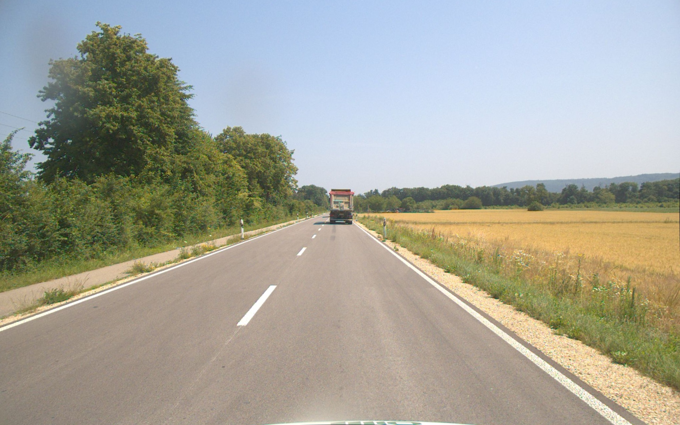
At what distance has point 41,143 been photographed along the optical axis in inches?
1408

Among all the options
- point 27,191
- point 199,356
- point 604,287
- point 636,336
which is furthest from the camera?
point 27,191

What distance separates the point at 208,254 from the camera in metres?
22.5

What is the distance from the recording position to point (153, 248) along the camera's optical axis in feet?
90.8

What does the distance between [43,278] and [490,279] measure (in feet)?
39.1

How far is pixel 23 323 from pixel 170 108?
2903cm

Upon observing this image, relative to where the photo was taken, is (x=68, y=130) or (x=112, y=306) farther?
(x=68, y=130)

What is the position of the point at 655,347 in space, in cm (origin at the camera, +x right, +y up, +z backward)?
(354, -151, -654)

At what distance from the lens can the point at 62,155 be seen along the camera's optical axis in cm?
3315

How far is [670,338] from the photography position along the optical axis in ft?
23.5

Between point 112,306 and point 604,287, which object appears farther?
point 604,287

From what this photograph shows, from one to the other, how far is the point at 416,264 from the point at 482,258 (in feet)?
7.45

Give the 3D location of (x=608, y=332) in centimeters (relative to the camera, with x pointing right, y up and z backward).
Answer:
(338, -151, -735)

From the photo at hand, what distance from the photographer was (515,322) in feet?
27.3

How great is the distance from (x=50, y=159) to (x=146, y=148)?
6801 millimetres

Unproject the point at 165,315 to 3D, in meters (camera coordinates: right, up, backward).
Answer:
(-2.72, -1.53, -8.62)

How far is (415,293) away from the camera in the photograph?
10793 millimetres

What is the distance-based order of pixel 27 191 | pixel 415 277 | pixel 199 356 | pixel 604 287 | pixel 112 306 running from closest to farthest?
1. pixel 199 356
2. pixel 112 306
3. pixel 604 287
4. pixel 415 277
5. pixel 27 191

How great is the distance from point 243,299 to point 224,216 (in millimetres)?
38589

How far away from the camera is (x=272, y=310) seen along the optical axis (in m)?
8.74

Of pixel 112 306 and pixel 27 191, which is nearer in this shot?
pixel 112 306

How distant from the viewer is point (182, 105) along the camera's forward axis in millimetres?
44670

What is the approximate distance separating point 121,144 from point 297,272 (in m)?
25.1
